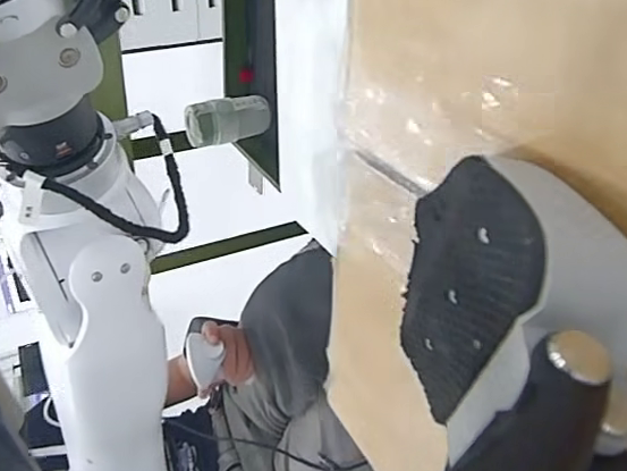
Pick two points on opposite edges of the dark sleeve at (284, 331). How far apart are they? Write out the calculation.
Real span: about 16.6 cm
Edges: (281, 393), (289, 260)
Span in the image = sqrt((289 - 281)^2 + (393 - 260)^2) = 133 px
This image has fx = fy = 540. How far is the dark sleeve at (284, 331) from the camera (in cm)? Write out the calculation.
Depth = focal length * real span / span in the image = 540 * 16.6 / 133 = 67.4 cm
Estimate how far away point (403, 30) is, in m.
0.116
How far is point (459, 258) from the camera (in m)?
0.091
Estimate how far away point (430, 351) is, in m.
0.094
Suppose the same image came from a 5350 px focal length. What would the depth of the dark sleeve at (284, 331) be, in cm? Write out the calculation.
Depth = focal length * real span / span in the image = 5350 * 16.6 / 133 = 667.7 cm
